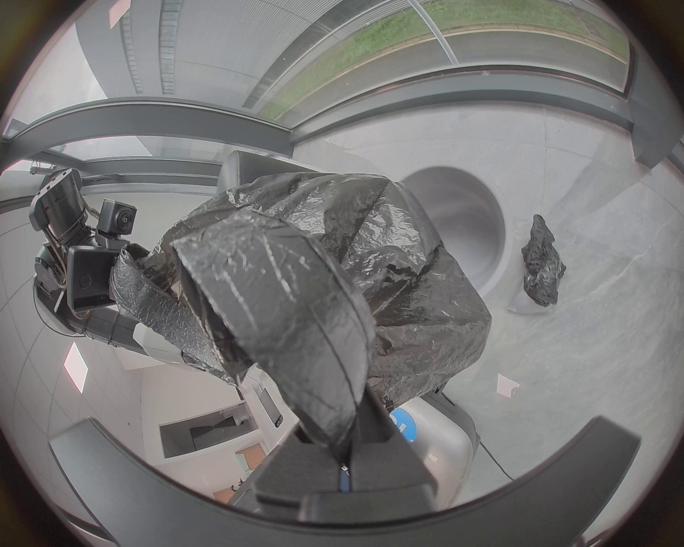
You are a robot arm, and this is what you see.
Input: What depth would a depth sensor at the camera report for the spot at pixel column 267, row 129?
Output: Approx. 30.5 inches.
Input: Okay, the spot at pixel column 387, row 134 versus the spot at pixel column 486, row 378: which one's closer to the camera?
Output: The spot at pixel column 486, row 378.
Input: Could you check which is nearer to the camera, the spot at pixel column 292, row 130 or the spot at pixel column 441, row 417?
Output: The spot at pixel column 441, row 417.
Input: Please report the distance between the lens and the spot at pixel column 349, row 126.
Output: Approx. 24.5 inches.
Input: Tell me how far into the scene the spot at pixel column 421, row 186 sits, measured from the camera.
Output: Approx. 11.7 inches.
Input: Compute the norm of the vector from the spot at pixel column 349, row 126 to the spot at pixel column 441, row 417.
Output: Approx. 37.5 inches.
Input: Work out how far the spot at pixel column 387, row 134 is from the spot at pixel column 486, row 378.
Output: Approx. 31.3 inches.
